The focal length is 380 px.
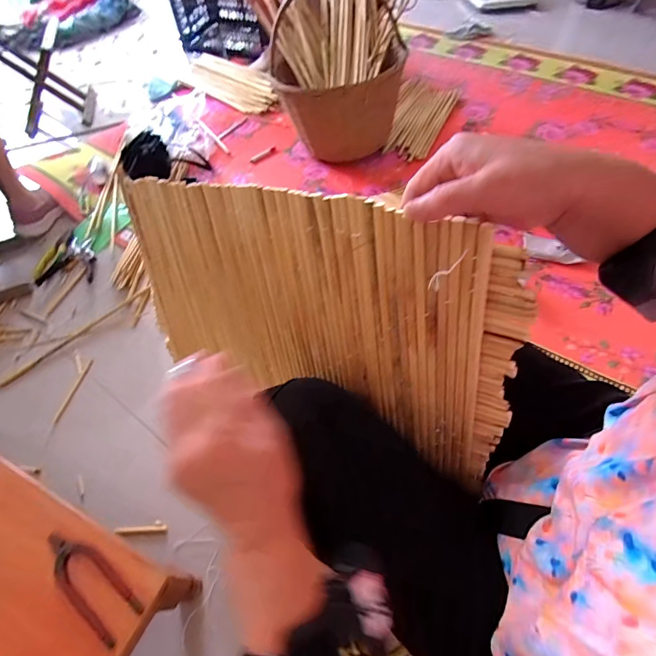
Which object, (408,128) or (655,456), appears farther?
(408,128)

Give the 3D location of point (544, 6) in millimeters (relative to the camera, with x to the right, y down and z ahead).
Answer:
(922, -1373, 1620)

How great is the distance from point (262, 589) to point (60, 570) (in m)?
0.372

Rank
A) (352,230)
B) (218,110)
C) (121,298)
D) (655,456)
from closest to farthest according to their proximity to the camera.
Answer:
1. (655,456)
2. (352,230)
3. (121,298)
4. (218,110)

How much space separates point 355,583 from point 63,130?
190.8 cm

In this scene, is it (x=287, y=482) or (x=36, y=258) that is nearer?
(x=287, y=482)

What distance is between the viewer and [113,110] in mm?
1434

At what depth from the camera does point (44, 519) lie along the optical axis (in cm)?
48.9

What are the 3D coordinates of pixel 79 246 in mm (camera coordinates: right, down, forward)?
(-683, -225, 1045)

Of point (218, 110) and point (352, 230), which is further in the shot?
point (218, 110)

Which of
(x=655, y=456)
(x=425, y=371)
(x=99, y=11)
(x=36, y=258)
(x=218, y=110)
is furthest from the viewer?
(x=99, y=11)

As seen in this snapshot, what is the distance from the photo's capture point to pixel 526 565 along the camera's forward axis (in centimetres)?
30.7

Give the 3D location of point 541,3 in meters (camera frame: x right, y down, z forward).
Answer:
(0.908, -1.377, 1.612)

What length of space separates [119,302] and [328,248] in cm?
78.8

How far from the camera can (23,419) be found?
2.785 feet

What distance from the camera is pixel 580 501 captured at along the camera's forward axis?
28.0 centimetres

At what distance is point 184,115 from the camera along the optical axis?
1.284 m

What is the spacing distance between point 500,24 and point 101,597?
2.114m

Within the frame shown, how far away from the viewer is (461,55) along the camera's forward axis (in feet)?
4.817

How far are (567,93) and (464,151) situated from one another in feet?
5.073

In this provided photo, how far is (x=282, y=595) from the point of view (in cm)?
24.4

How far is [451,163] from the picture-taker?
10.26 inches

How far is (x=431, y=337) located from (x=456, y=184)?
0.434ft
